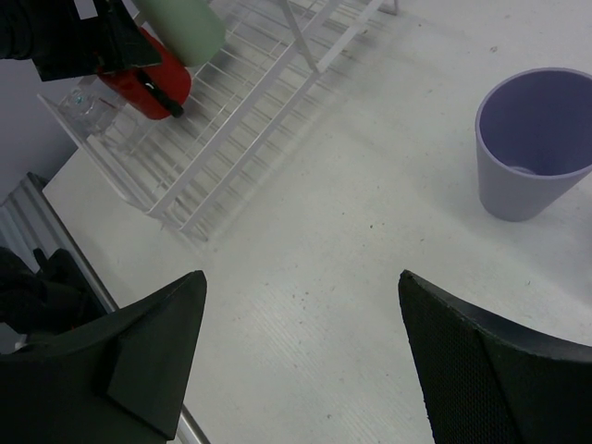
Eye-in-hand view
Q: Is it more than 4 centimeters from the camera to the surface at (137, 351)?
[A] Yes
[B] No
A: [A] Yes
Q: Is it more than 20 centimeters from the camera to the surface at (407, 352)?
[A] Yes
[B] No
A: [A] Yes
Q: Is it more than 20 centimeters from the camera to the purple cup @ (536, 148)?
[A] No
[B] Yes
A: [B] Yes
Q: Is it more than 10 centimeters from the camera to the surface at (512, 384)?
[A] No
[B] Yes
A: [A] No
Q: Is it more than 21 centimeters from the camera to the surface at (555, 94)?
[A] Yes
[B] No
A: [A] Yes
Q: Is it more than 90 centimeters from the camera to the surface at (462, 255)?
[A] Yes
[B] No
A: [B] No
